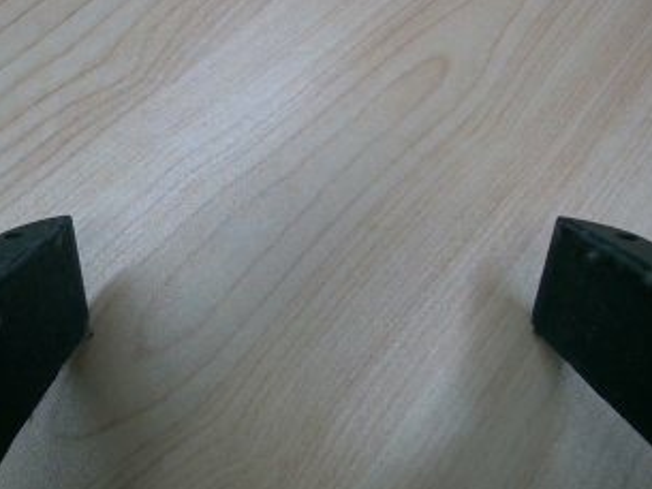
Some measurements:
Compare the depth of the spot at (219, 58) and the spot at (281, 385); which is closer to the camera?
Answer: the spot at (281, 385)
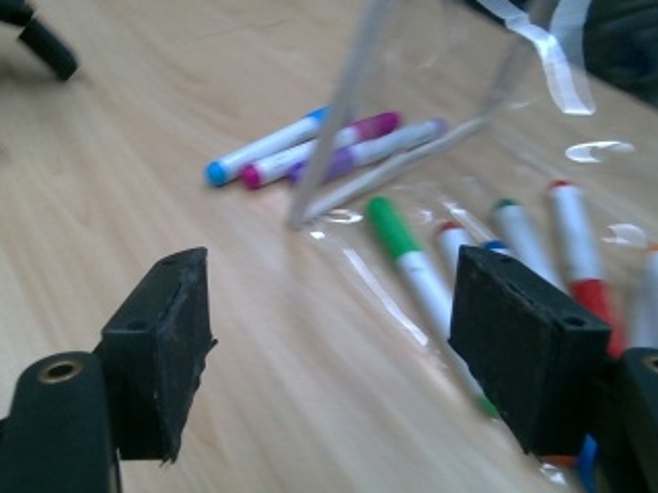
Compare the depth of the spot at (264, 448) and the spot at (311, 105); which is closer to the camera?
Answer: the spot at (264, 448)
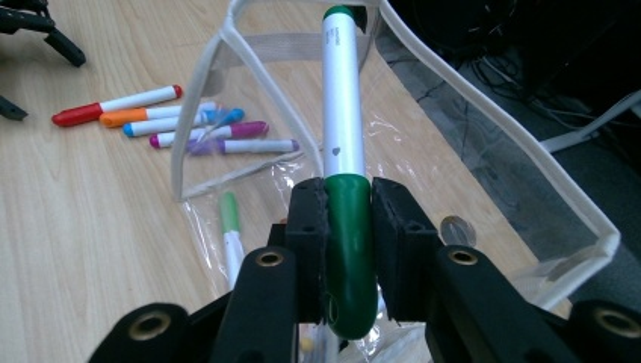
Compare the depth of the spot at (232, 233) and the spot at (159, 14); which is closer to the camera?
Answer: the spot at (232, 233)
